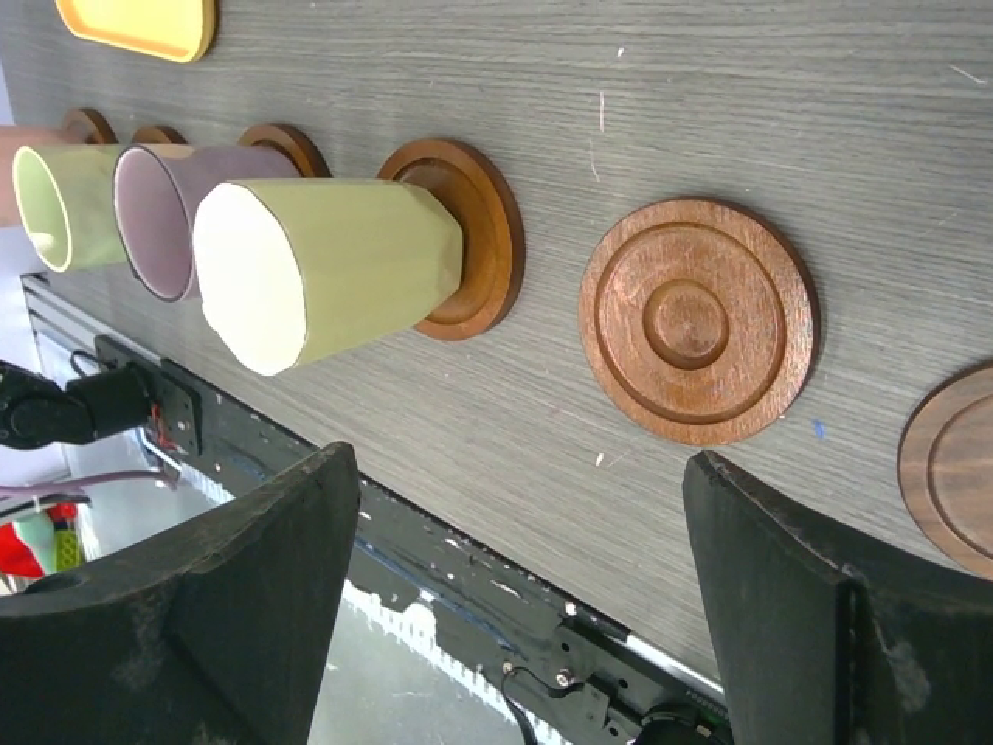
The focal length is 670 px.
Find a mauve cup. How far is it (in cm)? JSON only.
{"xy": [169, 174], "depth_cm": 35.7}
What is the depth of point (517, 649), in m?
0.44
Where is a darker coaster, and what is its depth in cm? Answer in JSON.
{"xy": [694, 295], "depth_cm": 28.8}
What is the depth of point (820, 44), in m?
0.24
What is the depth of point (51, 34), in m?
0.59
